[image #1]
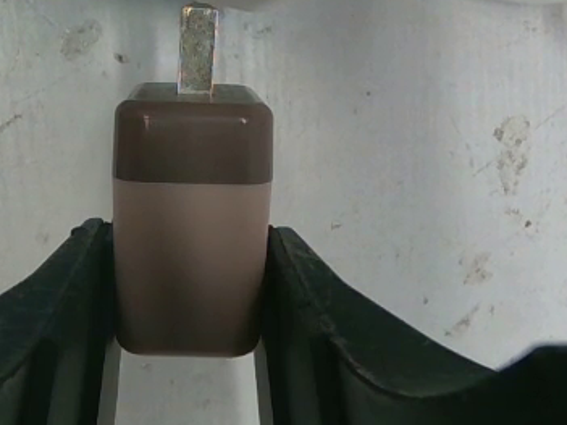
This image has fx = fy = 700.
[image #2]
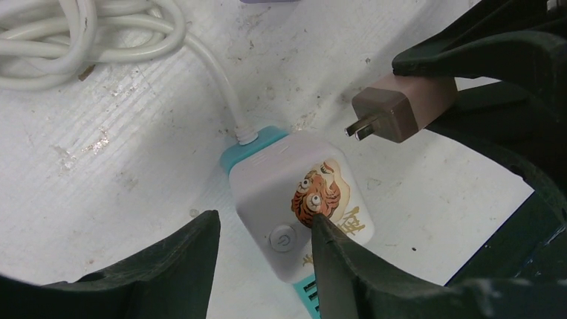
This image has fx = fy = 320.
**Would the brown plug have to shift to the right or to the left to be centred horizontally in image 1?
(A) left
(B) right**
B

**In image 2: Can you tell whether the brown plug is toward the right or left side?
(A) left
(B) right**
B

